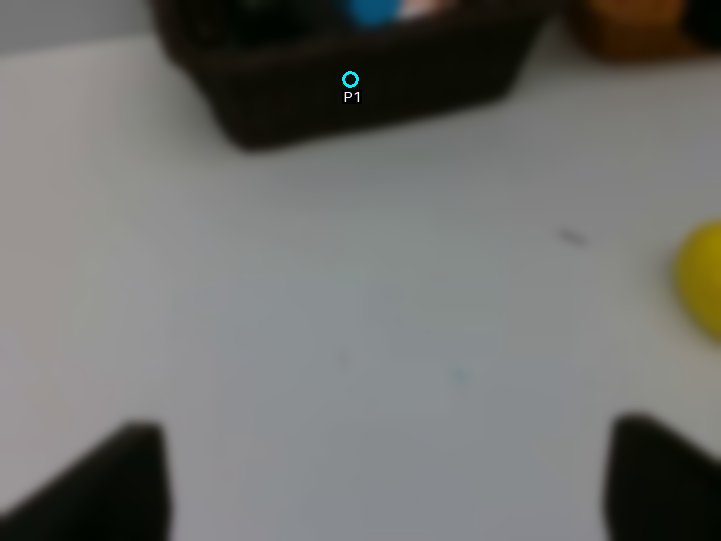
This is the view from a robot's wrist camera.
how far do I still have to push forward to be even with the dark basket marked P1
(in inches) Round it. Something like 16 inches.
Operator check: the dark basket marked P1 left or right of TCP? The answer is left.
